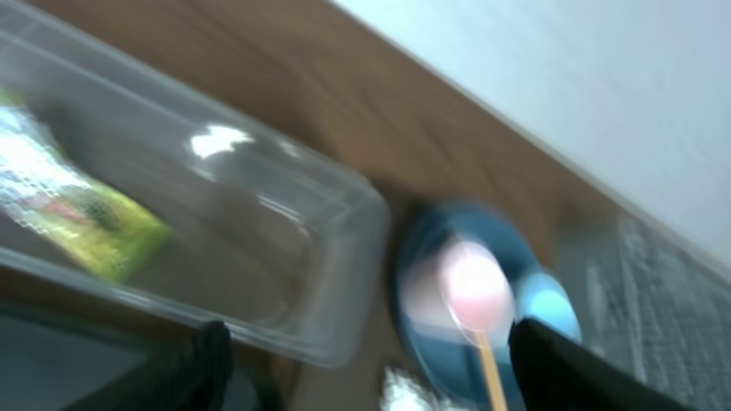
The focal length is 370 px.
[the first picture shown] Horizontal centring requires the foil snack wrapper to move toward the right.
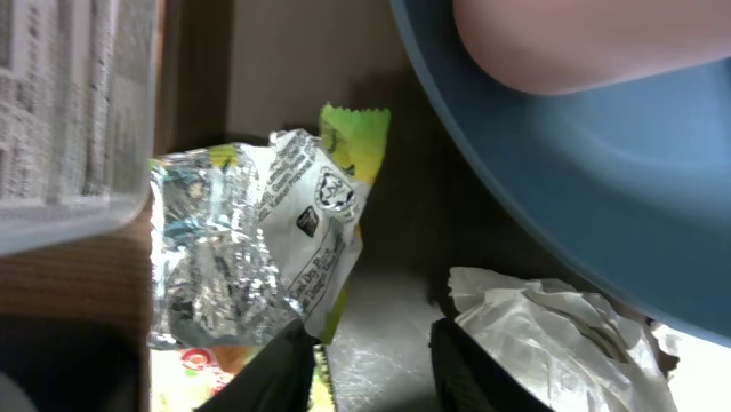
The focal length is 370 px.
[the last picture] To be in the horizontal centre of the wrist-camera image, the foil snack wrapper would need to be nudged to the right.
